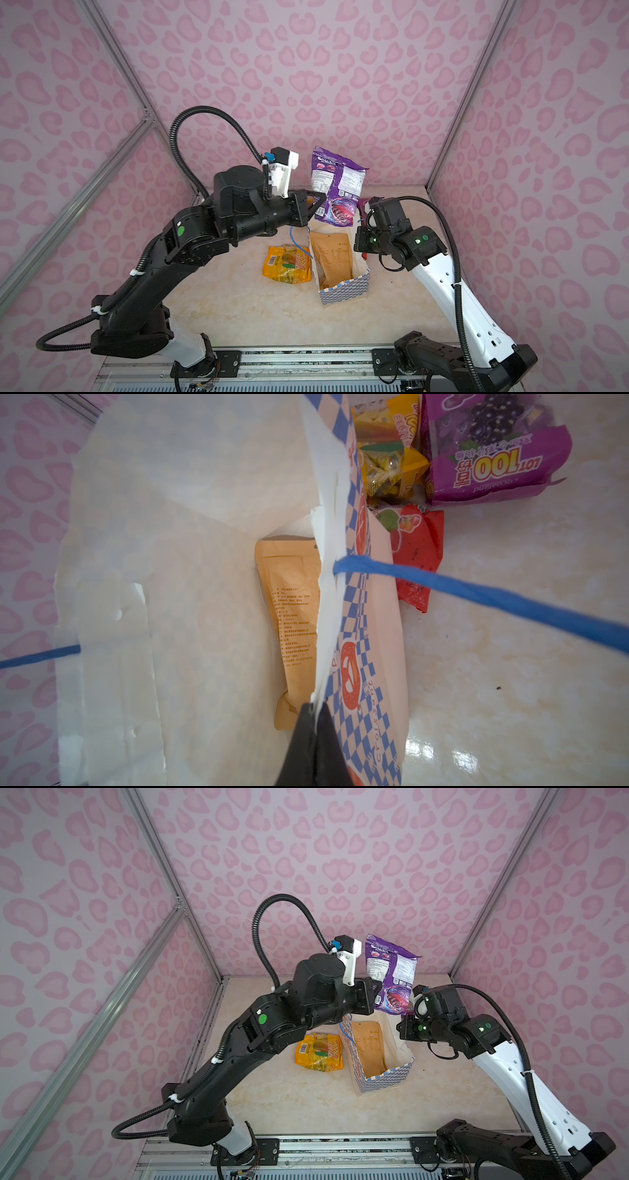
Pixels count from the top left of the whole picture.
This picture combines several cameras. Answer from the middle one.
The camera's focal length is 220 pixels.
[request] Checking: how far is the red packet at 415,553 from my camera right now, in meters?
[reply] 0.289 m.
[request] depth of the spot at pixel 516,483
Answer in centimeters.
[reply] 25.6 cm.
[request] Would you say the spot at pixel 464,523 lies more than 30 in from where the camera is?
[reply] Nope.
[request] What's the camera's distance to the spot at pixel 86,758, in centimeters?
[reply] 16.7 cm.
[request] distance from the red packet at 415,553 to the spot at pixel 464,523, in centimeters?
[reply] 10.0 cm.
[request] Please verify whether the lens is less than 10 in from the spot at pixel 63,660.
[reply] Yep.
